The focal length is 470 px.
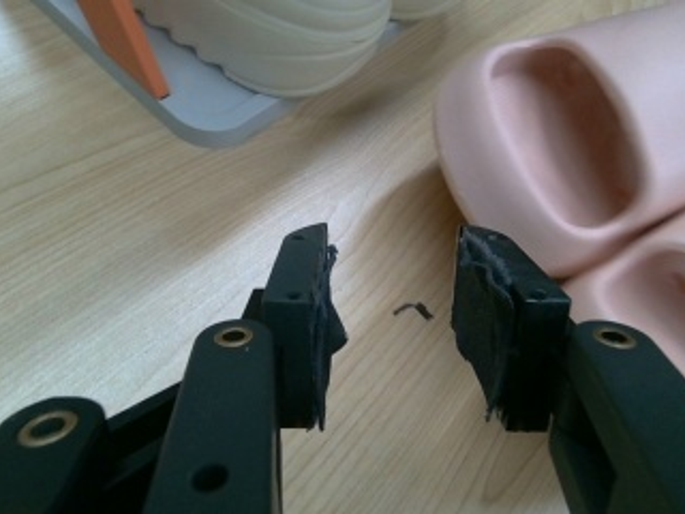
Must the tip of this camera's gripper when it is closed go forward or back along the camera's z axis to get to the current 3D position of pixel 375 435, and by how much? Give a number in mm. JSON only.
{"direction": "forward", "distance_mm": 68}

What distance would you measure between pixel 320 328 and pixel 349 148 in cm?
16.7

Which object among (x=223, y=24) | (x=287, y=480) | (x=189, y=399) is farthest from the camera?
(x=223, y=24)

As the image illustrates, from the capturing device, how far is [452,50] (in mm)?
298

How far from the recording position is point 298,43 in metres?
0.20

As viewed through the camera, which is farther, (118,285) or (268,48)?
(268,48)

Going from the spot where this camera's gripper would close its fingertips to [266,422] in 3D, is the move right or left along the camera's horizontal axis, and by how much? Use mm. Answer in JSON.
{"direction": "left", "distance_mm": 20}

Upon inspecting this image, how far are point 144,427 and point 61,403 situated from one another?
1.2 centimetres

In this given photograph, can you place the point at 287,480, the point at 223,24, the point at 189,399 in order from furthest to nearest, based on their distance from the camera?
1. the point at 223,24
2. the point at 287,480
3. the point at 189,399

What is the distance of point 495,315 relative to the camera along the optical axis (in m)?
0.09

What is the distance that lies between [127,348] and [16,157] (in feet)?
0.30

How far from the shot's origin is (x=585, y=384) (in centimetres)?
6.8

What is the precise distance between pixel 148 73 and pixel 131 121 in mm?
25

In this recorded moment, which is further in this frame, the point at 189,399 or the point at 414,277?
the point at 414,277

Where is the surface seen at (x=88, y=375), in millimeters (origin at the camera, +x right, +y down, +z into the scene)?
(-88, 41, 161)

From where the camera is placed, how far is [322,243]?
10.0 cm

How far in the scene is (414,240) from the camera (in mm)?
225

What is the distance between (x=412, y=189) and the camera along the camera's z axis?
0.24 meters

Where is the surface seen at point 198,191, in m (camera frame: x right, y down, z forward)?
(-0.063, -0.029, 0.204)

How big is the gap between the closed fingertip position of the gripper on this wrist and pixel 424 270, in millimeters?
111

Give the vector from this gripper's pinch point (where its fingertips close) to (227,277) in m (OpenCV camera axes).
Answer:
(-0.058, 0.006, 0.079)

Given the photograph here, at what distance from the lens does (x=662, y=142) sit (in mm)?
164

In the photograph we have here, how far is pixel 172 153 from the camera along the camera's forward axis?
20.9 centimetres

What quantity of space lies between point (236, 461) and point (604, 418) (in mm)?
48

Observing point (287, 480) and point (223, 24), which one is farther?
point (223, 24)

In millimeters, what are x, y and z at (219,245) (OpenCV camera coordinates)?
(-52, -5, 196)
